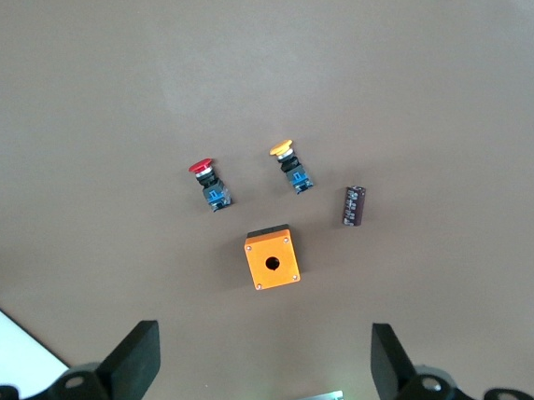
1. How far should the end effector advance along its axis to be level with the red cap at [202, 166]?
40.3 cm.
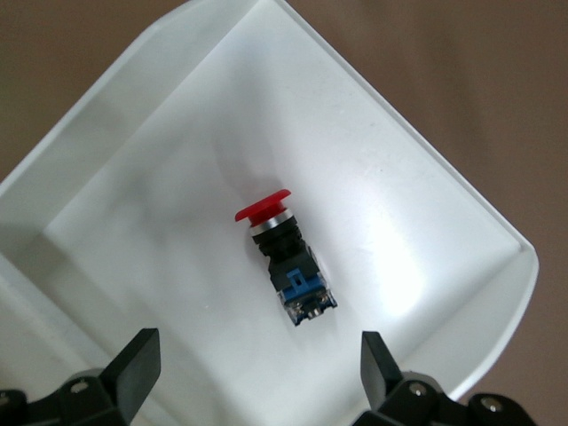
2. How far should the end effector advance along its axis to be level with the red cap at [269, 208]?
5.4 cm.
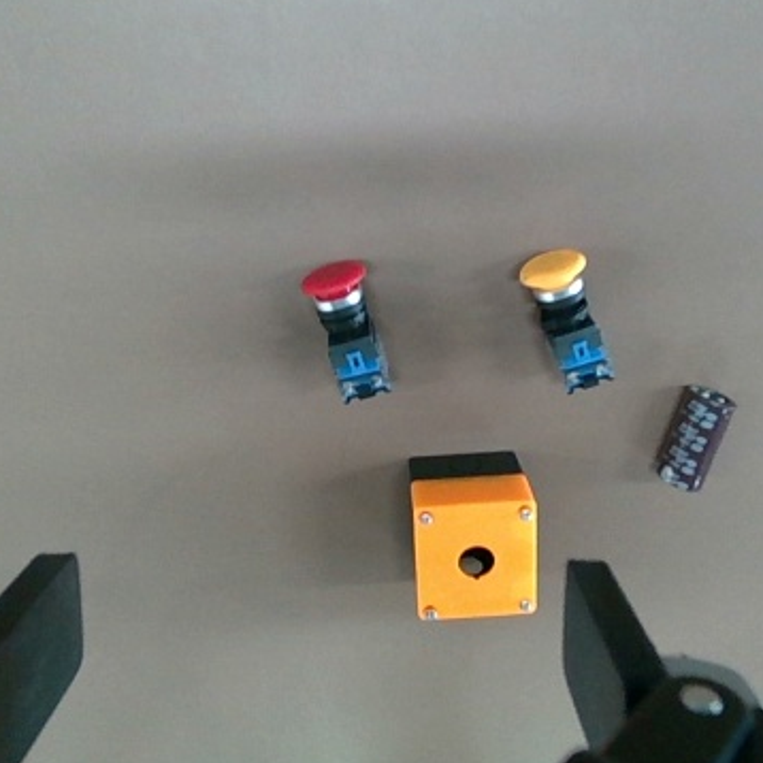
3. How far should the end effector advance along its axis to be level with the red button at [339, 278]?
31.8 cm.
